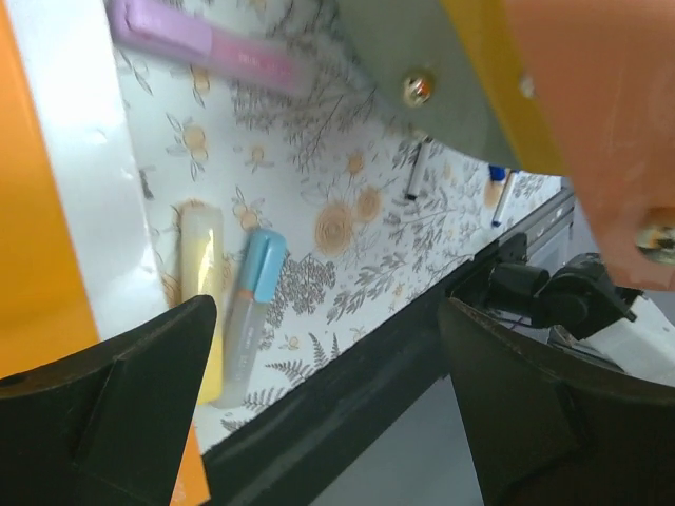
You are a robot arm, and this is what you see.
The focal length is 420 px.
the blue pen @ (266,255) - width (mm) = 22
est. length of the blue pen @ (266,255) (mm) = 118
